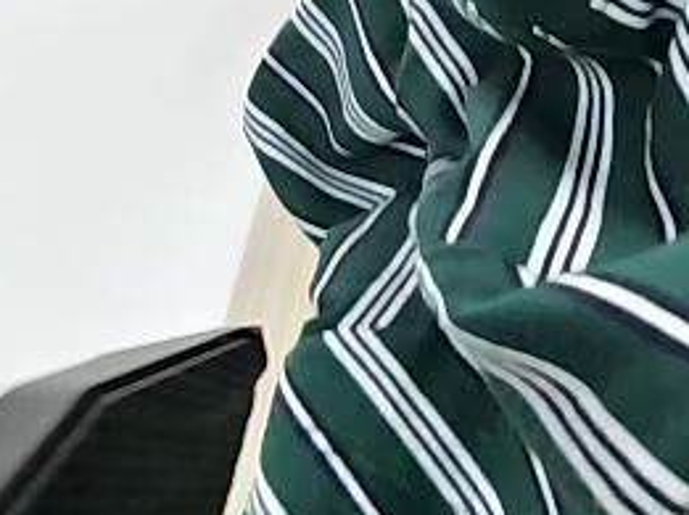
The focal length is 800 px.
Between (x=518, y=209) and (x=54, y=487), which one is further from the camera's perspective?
(x=518, y=209)

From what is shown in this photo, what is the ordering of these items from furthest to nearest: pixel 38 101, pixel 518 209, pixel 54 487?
pixel 38 101, pixel 518 209, pixel 54 487

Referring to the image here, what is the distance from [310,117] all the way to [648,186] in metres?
0.16

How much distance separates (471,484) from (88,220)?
64.6cm

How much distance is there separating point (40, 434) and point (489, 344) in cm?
5.7

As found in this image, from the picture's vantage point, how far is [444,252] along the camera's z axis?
6.19 inches

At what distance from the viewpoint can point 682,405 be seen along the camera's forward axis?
0.10m

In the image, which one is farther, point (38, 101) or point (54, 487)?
point (38, 101)

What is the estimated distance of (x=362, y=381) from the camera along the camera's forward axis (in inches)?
7.16

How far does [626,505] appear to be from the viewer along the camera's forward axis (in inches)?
4.24

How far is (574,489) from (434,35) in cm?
13.8

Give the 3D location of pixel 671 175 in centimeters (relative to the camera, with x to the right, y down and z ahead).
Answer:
(5.8, -1.5, 13.6)

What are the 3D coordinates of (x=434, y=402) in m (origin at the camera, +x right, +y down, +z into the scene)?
(0.019, 0.031, 0.172)

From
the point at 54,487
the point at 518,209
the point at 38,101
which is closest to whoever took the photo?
the point at 54,487

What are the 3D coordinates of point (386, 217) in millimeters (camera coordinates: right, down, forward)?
(14, -13, 257)

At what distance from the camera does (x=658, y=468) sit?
0.10m

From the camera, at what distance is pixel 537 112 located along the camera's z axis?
0.17 m

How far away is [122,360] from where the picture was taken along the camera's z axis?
0.08 metres

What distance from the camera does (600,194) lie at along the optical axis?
14.8cm

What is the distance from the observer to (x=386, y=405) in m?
0.18
